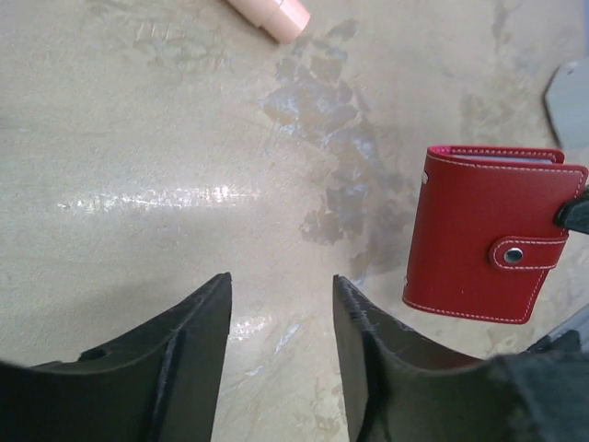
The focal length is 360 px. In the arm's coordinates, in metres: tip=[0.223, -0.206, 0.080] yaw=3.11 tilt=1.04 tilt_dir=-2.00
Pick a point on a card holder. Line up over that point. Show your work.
Card holder: pixel (488, 235)
Spot straight below the gripper: (217, 274)
Gap right in the image: about 0.121 m
Gap up in the image: about 0.023 m
Image right, in the arm's axes = (cos(yaw), sin(yaw)) = (cos(3.11), sin(3.11)) = (-1.000, 0.032)
Image up, in the arm's axes = (-sin(yaw), cos(yaw)) = (-0.032, -1.000)
Move = gap right * image right + gap up * image up = 0.121 * (-1.000, 0.032) + 0.023 * (-0.032, -1.000) = (-0.122, -0.019) m
Goal = tip + move = (0.223, -0.206) + (-0.122, -0.019) = (0.101, -0.225) m
Distance to move = sqrt((-0.122)^2 + (-0.019)^2) = 0.123 m
Already lined up (within 0.02 m)? 0.123 >= 0.02, so no
